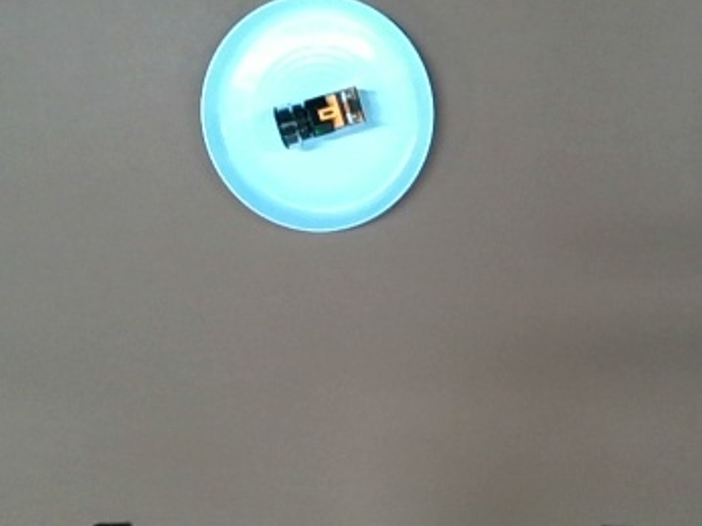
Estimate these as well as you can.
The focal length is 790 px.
The photo places the plate located at (373,181) at a depth of 64.2cm.
The photo places the switch located at (324,114) at a depth of 60.5cm.
The camera is separated from the spot at (108,425) by 72.2cm.
Measured point to point, the spot at (302,411) and the switch located at (324,114) are 26.1cm apart.
Seen from the camera, the spot at (636,241) lies at a depth of 62.8cm.
From the lens, the spot at (90,464) is about 73.2cm away.
The spot at (433,474) has a depth from the camera of 69.0cm.
Seen from the camera, the spot at (23,399) lies at a depth of 72.8cm.
